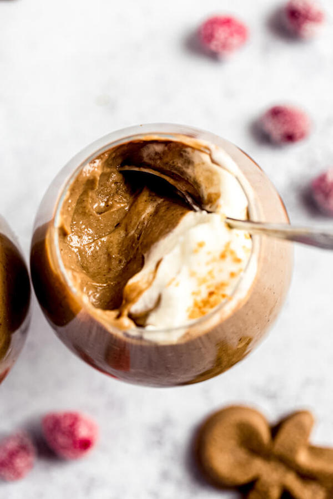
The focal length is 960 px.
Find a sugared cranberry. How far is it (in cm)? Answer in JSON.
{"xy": [70, 433], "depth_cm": 37.1}
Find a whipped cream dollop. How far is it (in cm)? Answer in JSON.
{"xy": [194, 263], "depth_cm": 27.9}
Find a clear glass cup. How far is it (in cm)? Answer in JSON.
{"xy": [203, 332], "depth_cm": 27.8}
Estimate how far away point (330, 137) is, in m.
0.399
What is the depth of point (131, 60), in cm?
39.6
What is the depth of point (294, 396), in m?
0.389
